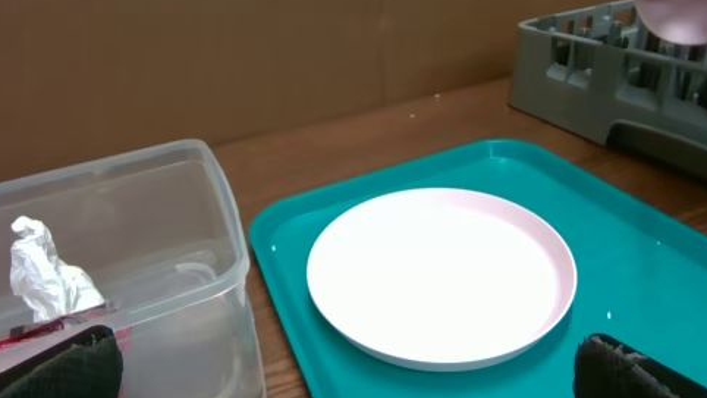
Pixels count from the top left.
Estimate the distance between the camera and pixel (x=317, y=248). Answer in cm. Leave out the unit.
Answer: 36.4
Estimate the distance between the camera and pixel (x=231, y=125). Answer in cm. Leave out the unit.
Answer: 60.2
Estimate the distance between the camera and pixel (x=484, y=107). Answer in cm. Leave out the unit.
Answer: 63.0
Estimate the distance between the camera and pixel (x=481, y=347). Answer in cm. Leave out the unit.
Answer: 29.2
Estimate the distance between the camera and pixel (x=672, y=69). Answer in cm. Leave out the unit.
Answer: 42.5
